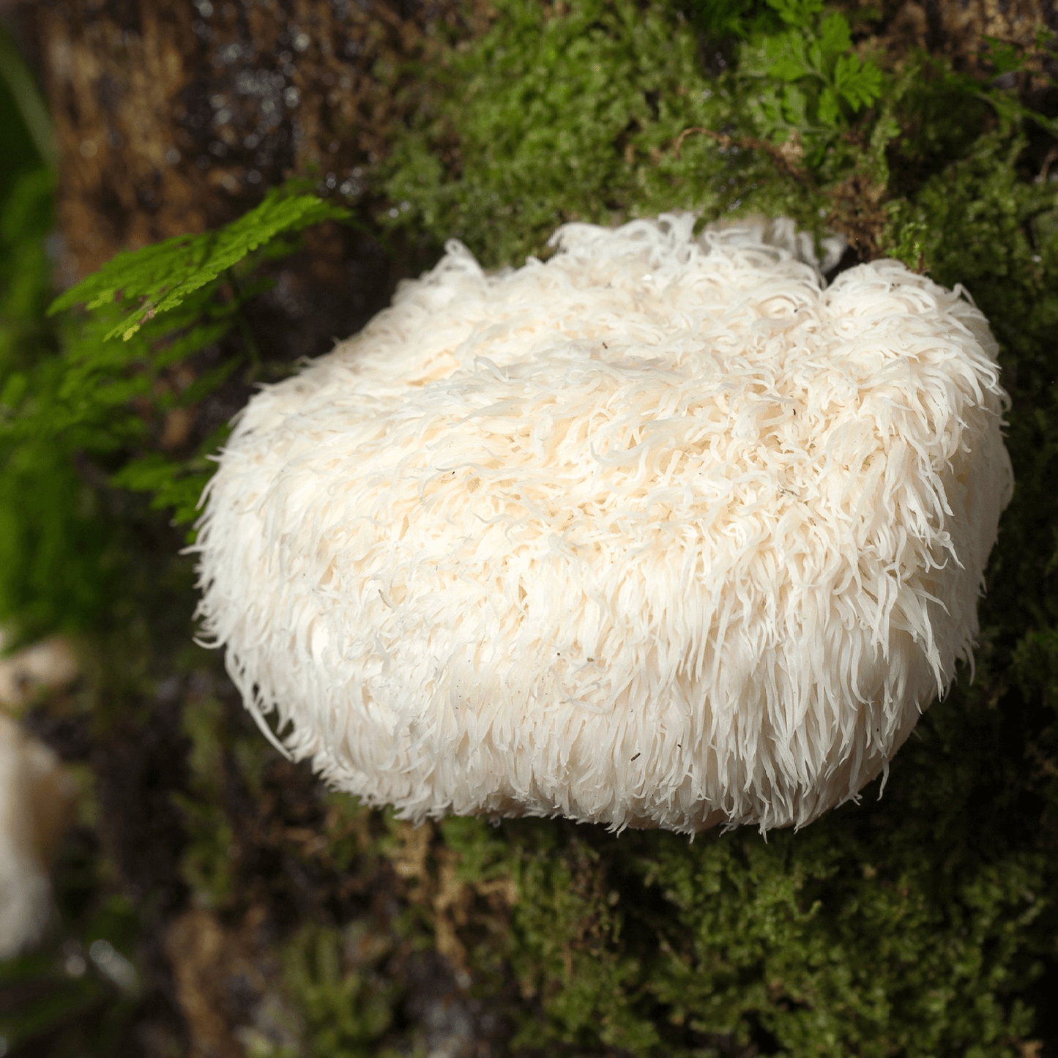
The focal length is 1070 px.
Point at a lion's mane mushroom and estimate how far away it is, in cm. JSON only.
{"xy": [616, 531], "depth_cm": 17.0}
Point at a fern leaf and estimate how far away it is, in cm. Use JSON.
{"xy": [190, 261], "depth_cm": 20.6}
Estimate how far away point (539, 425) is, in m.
0.18
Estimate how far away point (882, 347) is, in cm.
17.8
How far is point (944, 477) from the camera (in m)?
0.17
